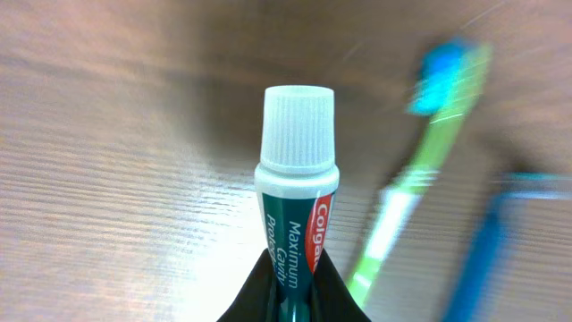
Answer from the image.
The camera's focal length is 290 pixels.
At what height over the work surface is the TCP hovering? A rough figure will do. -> 58 mm
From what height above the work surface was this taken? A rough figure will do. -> 144 mm
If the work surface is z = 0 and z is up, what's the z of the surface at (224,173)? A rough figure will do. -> 0 mm
